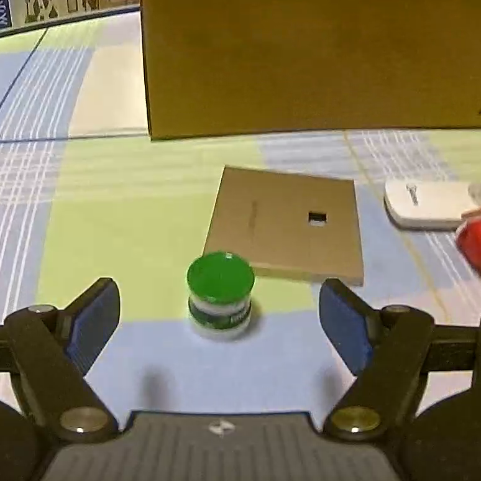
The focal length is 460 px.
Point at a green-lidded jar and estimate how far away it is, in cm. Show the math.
Pixel: (220, 278)
Opposite edges: (190, 291), (251, 298)
Size in pixels = sqrt((251 - 190)^2 + (298 - 291)^2) = 61 px
Real size ≈ 2.7 cm
Distance = focal length * real size / size in pixels = 460 * 2.7 / 61 = 20.4 cm
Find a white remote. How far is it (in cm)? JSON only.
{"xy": [417, 204], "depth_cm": 27.1}
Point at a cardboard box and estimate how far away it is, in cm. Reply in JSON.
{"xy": [271, 28], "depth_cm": 29.5}
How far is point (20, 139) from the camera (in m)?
0.340
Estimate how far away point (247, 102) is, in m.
0.332
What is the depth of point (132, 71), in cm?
43.0
